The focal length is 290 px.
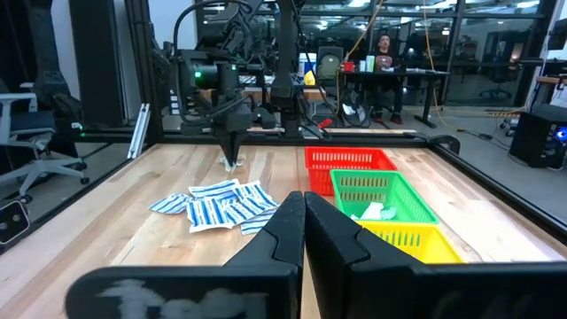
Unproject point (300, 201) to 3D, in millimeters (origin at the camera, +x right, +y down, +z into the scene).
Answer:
(6, 15, 96)

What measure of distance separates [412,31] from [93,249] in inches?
185.70

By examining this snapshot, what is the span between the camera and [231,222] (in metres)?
0.411

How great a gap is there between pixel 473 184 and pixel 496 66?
4.857 meters

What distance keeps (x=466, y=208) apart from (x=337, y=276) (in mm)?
497

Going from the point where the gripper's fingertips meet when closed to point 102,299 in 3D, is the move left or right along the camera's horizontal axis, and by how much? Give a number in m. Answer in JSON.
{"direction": "left", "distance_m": 0.032}

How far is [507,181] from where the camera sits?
2.437 metres

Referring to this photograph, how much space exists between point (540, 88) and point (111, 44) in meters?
5.058

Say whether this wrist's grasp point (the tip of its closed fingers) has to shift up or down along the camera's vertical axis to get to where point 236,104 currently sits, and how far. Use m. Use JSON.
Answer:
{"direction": "up", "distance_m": 0.113}

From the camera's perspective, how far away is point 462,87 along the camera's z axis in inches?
172.78

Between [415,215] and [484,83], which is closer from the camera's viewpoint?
[415,215]

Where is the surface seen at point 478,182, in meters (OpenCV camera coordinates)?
(0.383, 0.050, 0.557)

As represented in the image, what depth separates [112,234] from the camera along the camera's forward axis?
39.2 centimetres

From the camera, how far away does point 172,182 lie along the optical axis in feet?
1.797

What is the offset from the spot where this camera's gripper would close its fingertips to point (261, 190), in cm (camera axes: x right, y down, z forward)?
(-4.6, 3.9, 39.3)

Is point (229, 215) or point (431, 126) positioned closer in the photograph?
point (229, 215)

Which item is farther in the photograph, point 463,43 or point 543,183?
point 463,43

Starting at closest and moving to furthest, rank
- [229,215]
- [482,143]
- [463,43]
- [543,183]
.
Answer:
[229,215] → [543,183] → [482,143] → [463,43]

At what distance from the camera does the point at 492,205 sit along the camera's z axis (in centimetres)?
48.3

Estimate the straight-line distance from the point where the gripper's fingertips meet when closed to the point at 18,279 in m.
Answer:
0.381

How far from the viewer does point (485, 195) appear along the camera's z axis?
51.3 centimetres

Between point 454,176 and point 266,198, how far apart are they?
0.400 metres

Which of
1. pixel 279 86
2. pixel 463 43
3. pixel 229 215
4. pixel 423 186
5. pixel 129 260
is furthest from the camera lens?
pixel 463 43

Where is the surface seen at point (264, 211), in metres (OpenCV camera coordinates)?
(-0.027, 0.082, 0.442)

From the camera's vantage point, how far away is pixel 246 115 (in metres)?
0.518

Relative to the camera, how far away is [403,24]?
4091 mm

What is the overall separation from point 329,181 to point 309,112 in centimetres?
31.7
